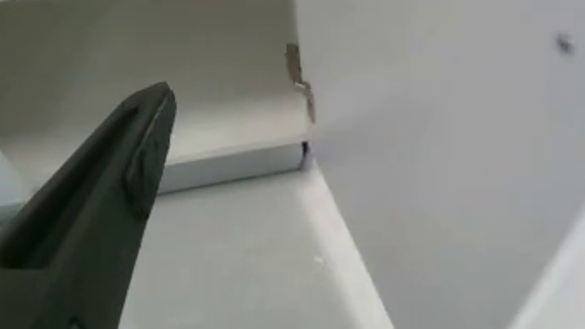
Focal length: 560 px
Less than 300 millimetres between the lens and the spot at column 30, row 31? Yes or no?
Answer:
No.
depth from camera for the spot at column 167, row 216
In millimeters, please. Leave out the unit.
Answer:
752
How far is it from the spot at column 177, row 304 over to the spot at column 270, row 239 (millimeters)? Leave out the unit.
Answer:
131
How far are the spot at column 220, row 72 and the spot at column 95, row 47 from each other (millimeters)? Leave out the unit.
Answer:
176
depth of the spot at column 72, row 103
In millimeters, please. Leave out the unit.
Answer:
709
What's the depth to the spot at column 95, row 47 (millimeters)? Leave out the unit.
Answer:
750
